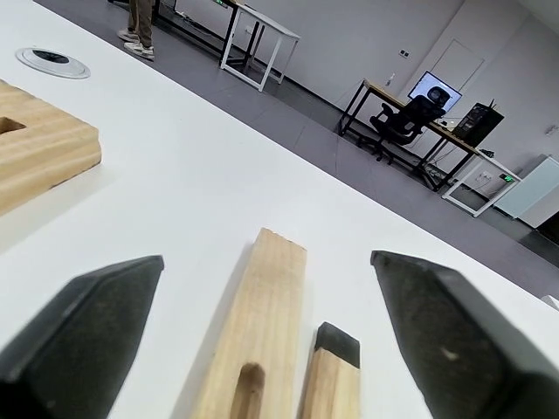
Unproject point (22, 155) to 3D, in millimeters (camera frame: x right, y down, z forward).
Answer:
(-149, -44, 154)

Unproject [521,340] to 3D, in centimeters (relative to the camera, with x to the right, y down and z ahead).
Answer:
(4.9, 2.2, 5.2)

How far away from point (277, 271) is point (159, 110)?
0.26 m

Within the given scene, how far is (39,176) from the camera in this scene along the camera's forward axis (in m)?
0.17

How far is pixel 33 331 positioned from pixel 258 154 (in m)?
0.32

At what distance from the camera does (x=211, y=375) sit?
0.11 meters

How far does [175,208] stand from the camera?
217mm

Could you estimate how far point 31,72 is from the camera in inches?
10.39

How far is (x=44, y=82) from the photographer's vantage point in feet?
0.86

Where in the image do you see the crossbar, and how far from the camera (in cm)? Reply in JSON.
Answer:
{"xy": [336, 374], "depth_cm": 14.7}

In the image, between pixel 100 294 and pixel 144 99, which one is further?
pixel 144 99

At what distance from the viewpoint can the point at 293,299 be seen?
0.541 ft

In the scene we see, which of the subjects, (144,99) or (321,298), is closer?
(321,298)

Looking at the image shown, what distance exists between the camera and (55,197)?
172 mm

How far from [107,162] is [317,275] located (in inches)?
7.82

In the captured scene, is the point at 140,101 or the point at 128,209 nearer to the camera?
the point at 128,209

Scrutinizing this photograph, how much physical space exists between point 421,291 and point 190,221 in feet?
0.59

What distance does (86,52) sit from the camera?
341 millimetres
